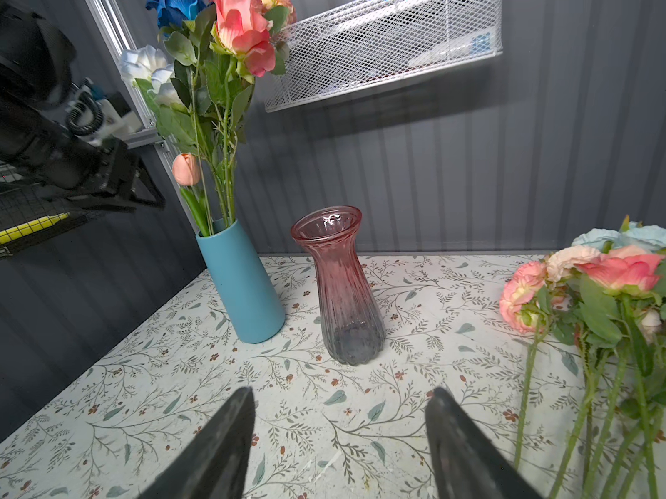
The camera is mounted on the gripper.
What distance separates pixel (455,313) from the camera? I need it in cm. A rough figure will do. Approx. 48cm
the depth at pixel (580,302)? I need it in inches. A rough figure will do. Approx. 14in
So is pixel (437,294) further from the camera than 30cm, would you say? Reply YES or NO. YES
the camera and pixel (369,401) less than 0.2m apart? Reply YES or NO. NO
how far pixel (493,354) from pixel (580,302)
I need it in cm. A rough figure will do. Approx. 13cm
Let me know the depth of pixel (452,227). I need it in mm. Approx. 631mm
